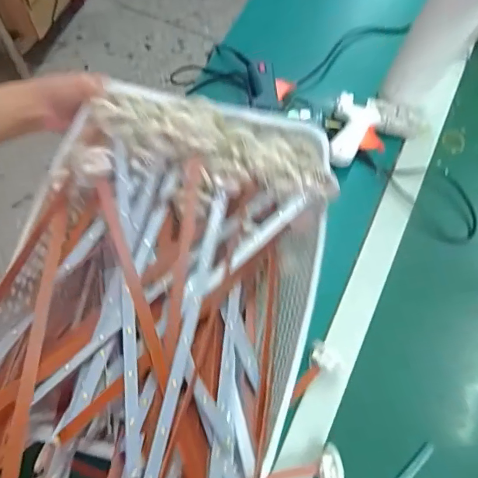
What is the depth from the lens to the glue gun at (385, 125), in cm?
57.7
